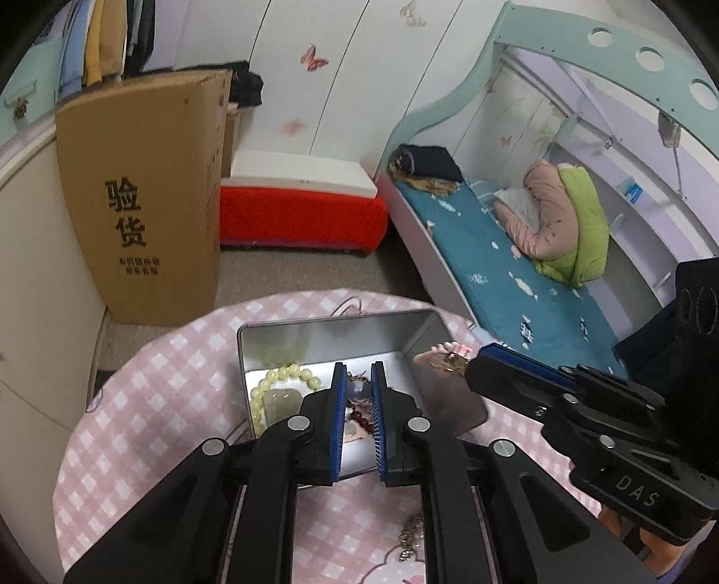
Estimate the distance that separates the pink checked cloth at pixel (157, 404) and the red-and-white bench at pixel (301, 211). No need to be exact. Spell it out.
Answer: One hundred seven centimetres
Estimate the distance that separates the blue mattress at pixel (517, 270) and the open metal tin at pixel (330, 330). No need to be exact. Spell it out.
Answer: One hundred seventeen centimetres
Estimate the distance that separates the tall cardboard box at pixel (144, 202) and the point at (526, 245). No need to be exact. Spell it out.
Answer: One hundred fifty-four centimetres
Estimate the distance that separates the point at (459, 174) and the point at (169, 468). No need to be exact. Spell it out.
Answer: One hundred forty-eight centimetres
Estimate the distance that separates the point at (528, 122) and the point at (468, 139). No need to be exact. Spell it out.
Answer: Forty-nine centimetres
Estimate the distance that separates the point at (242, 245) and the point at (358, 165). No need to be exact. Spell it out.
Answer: Seventy-two centimetres
